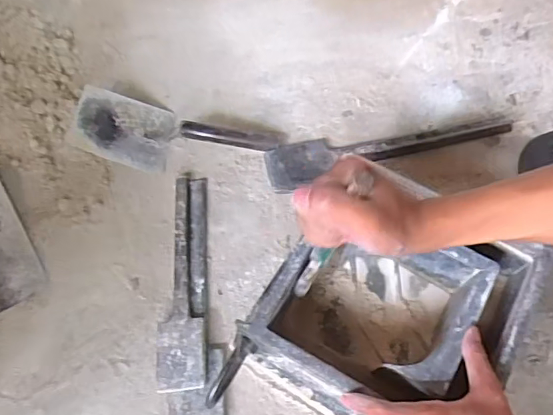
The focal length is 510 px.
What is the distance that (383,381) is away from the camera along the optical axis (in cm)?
53.6

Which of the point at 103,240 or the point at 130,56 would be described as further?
the point at 130,56

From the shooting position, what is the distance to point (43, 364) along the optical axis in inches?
24.45

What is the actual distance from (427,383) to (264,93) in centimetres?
47.5

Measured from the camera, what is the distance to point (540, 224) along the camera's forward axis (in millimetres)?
360

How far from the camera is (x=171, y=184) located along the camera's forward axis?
2.343 feet

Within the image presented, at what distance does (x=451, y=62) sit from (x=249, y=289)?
1.503 feet

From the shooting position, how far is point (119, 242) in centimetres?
68.4

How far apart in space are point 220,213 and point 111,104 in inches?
8.92

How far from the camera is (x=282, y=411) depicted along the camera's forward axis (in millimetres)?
580

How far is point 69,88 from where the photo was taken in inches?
30.84

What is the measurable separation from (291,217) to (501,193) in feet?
1.123

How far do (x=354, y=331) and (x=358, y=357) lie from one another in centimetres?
2.9

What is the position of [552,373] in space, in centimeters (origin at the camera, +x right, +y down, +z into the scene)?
(31.7, 19.1, 58.8)

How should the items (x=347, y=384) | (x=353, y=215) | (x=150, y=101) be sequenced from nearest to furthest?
(x=353, y=215) < (x=347, y=384) < (x=150, y=101)

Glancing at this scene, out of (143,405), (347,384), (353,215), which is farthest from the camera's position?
(143,405)

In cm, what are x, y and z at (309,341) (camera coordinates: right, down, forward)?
(3.6, 14.8, 56.3)

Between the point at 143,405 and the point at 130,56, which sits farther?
the point at 130,56

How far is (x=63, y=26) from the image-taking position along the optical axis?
84.5 cm

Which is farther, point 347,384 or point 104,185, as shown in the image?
point 104,185

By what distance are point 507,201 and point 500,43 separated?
20.69 inches

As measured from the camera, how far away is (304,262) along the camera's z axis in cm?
50.7

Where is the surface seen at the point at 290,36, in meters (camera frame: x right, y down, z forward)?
(0.022, -0.268, 0.803)
